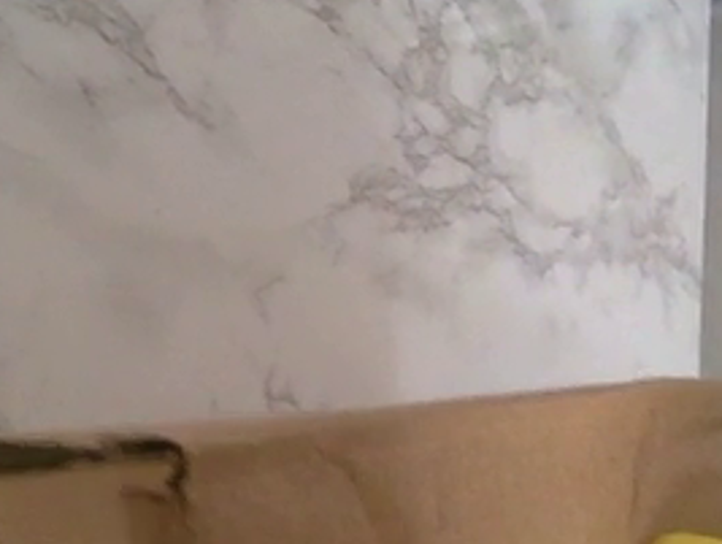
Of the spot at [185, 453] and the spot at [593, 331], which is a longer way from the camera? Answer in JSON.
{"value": "spot at [593, 331]"}

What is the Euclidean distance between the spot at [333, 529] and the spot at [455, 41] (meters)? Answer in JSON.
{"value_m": 0.363}

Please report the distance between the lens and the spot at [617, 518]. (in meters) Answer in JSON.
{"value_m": 0.128}

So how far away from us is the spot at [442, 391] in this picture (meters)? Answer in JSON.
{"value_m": 0.407}

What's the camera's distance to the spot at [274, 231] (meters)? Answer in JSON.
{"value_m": 0.329}

